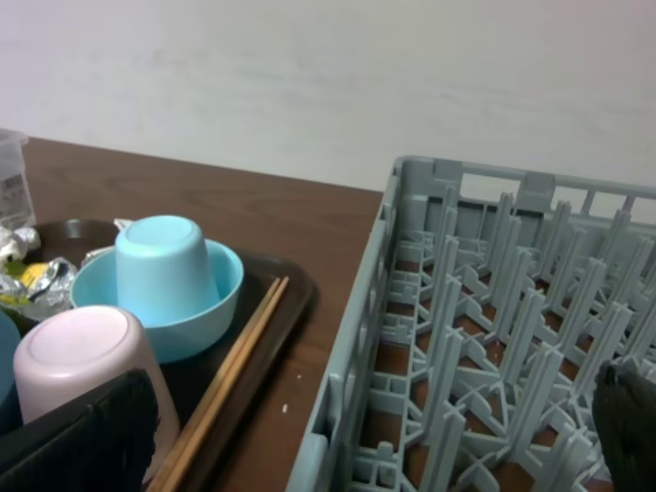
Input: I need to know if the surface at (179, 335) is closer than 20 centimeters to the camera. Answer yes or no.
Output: no
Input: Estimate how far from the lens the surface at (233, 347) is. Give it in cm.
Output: 33.4
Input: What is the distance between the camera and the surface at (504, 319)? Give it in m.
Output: 0.350
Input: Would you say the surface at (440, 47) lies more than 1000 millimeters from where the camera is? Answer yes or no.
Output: no
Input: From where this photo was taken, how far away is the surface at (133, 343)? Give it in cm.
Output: 23.0
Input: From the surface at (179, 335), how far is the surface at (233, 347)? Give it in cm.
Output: 4.4
